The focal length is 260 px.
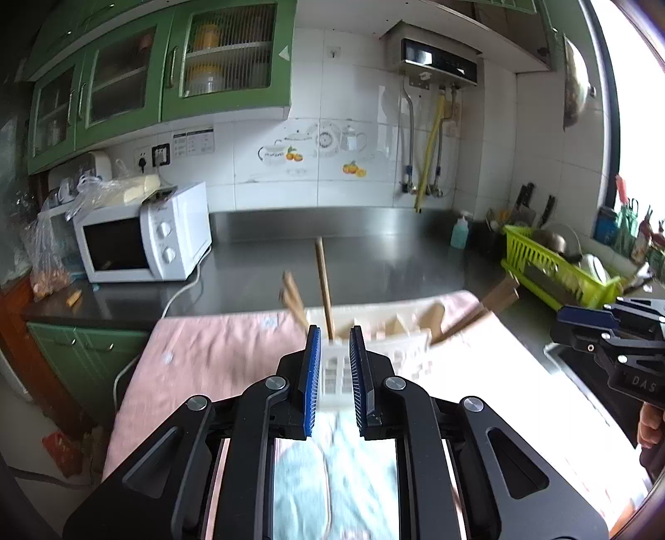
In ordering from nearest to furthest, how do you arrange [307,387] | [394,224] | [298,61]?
[307,387] → [298,61] → [394,224]

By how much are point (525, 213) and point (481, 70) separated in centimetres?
67.0

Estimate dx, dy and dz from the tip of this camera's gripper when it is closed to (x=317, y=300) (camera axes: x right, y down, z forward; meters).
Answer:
(-0.043, 0.043, 0.487)

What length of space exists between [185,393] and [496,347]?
1.951 feet

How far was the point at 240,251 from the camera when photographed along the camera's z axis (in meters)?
0.890

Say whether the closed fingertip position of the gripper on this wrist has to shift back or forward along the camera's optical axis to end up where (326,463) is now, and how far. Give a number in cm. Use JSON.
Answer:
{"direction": "forward", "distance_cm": 12.6}

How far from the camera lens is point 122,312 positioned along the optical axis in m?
0.510

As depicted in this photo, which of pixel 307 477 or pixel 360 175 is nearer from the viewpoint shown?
pixel 307 477

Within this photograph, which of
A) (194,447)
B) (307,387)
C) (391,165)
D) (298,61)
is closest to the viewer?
(194,447)

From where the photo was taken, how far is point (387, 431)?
0.216ft

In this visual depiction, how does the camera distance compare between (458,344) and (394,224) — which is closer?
(458,344)

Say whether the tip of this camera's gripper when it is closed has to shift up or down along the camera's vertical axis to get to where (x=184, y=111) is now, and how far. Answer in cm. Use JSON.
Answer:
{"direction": "up", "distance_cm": 44.9}

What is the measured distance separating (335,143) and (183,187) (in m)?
0.590

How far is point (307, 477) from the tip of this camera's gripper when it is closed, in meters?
0.249

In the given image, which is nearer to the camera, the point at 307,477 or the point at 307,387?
the point at 307,387

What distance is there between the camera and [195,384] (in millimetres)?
349

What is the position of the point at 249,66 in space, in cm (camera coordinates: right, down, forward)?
(-24.8, -58.5, 54.0)

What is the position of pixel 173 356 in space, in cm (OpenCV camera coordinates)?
(-30.6, 16.6, 39.6)

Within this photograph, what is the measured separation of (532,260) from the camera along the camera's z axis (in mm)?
622

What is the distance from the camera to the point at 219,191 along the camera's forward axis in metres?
0.907

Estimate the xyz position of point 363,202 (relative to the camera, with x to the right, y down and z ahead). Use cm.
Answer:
(12.1, -27.7, 105.8)

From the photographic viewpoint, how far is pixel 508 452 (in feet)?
0.147

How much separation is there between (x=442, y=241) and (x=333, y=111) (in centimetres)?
72.9

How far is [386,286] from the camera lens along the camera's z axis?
69.3 centimetres

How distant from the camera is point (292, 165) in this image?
93.0 cm

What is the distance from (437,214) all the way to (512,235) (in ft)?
1.503

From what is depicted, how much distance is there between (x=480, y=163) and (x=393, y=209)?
44.8 cm
